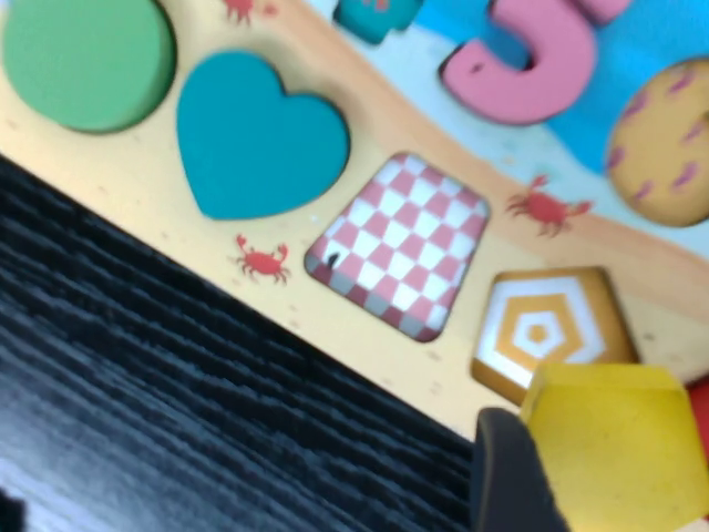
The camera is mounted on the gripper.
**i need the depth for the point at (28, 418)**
About 149 millimeters.

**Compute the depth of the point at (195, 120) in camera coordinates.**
About 133 millimeters.

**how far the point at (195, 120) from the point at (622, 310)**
About 95 millimeters.

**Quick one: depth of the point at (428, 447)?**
About 148 millimeters.

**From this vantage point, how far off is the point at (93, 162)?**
About 138 millimeters.

